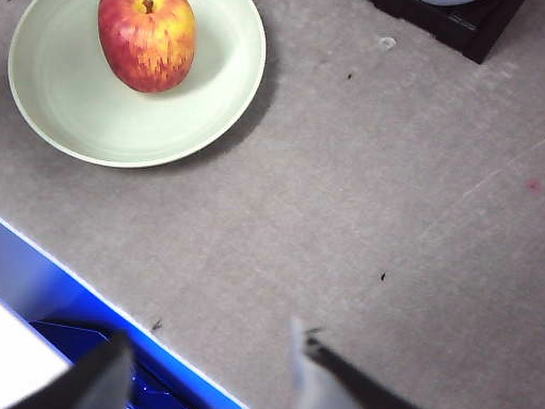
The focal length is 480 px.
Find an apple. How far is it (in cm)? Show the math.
Position in the image: (148, 41)
Edges: (101, 44), (195, 44)
Span in pixels = 195 - 101 = 94 px
Real span ≈ 6.6 cm
Distance from the camera = focal length · real span / span in pixels = 480 · 6.6 / 94 = 33.7 cm
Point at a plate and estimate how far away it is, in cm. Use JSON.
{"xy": [69, 97], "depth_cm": 38.5}
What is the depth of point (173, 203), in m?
0.36
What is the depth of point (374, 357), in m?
0.33
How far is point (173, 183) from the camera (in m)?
0.37
